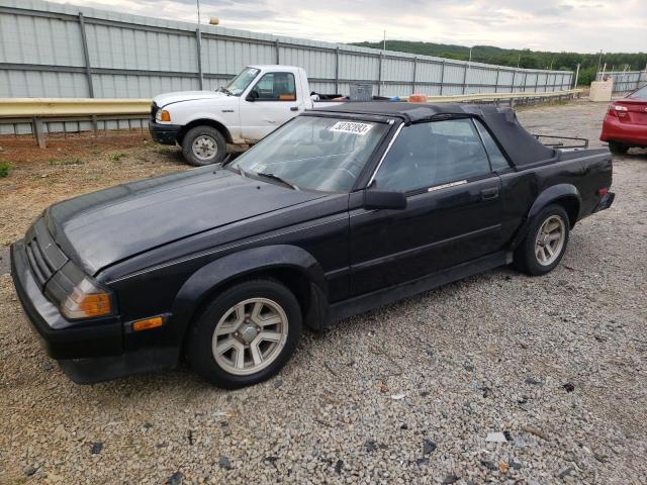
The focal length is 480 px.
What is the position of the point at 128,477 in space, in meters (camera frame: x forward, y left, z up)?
(2.17, 0.87, -1.06)

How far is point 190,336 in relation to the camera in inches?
101

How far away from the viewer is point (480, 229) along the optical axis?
12.3 feet

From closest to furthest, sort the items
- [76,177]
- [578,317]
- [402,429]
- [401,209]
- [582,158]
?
[402,429]
[401,209]
[578,317]
[582,158]
[76,177]

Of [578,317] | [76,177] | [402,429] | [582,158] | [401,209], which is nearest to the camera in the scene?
[402,429]

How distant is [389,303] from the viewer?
11.3 feet

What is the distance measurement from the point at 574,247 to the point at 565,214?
0.93 m

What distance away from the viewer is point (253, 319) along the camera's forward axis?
9.07 feet

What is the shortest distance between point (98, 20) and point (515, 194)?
1204cm

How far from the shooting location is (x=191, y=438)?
2414mm

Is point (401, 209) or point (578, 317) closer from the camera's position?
point (401, 209)

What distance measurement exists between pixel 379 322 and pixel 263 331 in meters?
1.05

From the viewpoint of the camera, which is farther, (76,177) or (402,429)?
(76,177)

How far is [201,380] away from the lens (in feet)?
9.41

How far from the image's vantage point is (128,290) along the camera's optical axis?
2344 mm

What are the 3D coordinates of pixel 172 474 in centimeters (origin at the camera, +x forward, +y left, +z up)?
(220, 69, -105)

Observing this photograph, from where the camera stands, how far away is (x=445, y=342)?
10.8 feet

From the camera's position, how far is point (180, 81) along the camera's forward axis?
550 inches

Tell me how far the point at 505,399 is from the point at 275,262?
1.50 meters

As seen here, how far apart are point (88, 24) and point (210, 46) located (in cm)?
341

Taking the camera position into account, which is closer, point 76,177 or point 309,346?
point 309,346

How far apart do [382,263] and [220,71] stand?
13.0 m

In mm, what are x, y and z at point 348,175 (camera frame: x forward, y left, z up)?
(3209, -164, 446)
